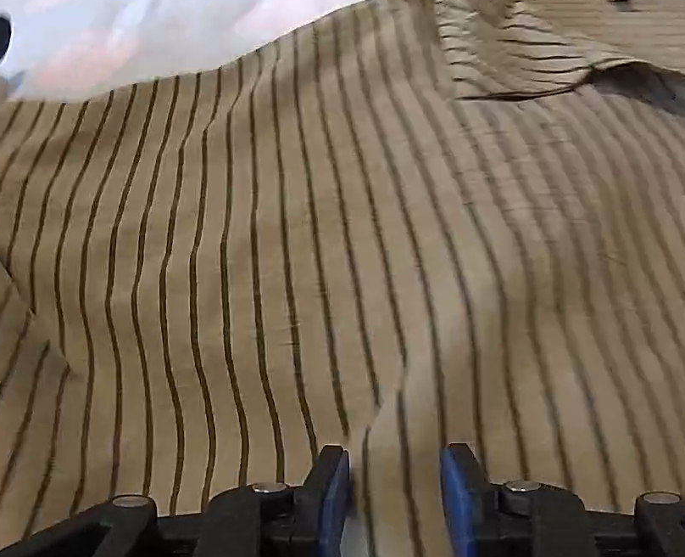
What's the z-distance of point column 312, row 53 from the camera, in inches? 11.7
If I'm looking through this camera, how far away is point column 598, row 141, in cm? 24.0
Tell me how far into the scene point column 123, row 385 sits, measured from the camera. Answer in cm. 19.6
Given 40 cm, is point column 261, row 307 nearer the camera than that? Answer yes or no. yes
